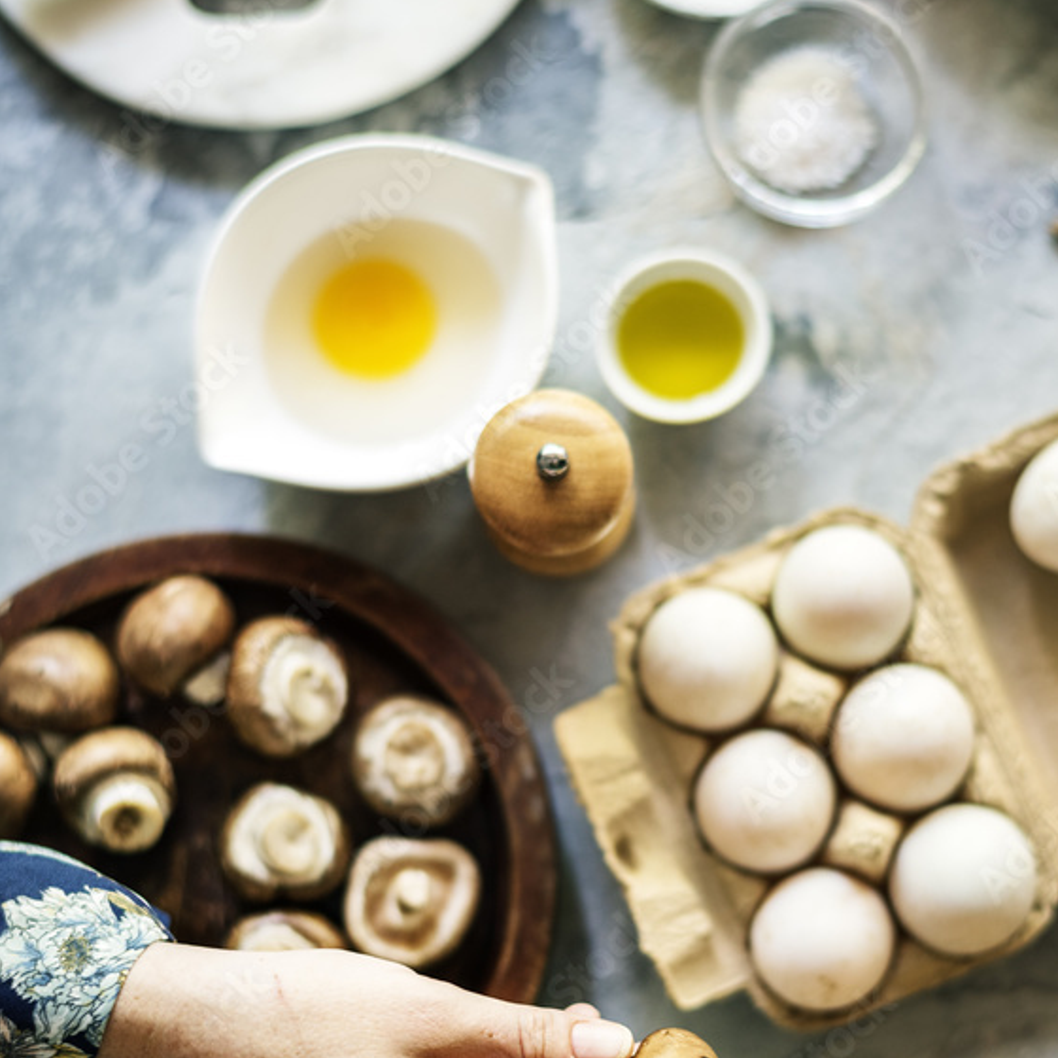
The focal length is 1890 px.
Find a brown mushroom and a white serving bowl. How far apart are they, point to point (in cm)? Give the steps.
Brown mushroom: pixel (286, 686), depth ~ 61.6 cm
White serving bowl: pixel (403, 225), depth ~ 64.7 cm
Gap in the image plane ~ 16.3 cm
Depth gap = 64.7 - 61.6 = 3.1 cm
Total distance = sqrt(gap in the image plane**2 + depth gap**2) = sqrt(16.3**2 + 3.1**2) = 16.6 cm
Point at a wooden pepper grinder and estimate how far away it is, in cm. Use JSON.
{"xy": [554, 482], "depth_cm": 57.4}
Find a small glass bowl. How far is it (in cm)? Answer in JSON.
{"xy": [873, 78], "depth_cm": 67.7}
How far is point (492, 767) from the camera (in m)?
0.630
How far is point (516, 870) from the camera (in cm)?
62.5
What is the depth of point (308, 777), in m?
0.640
